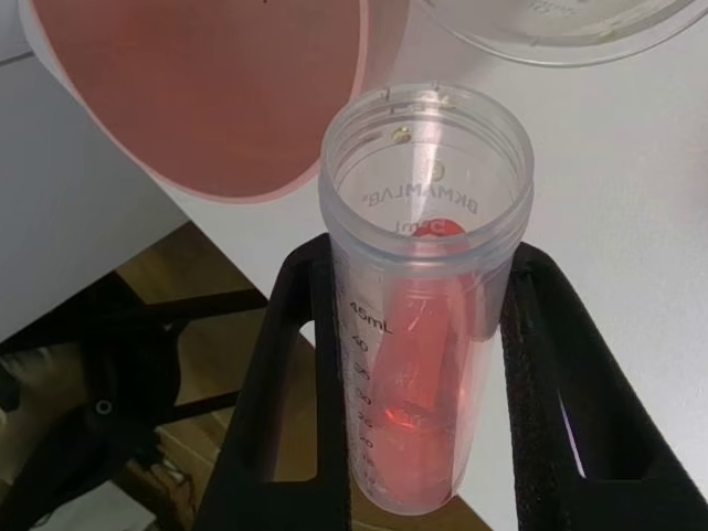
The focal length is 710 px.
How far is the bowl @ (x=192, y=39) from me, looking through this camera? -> Approximately 29.6 cm.
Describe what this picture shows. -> A black gripper is around a clear plastic tube with a red object inside, above a white surface with a pink container and a clear round dish nearby.
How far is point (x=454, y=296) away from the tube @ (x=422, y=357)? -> Approximately 1.5 cm.
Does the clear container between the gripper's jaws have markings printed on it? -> Yes, it has printed markings on its side.
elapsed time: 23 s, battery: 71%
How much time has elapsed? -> The elapsed time is 23 s.
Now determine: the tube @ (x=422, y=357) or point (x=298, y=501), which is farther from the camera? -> The tube @ (x=422, y=357).
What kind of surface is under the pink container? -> A white tabletop.
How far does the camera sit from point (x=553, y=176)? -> Approximately 27.2 cm.
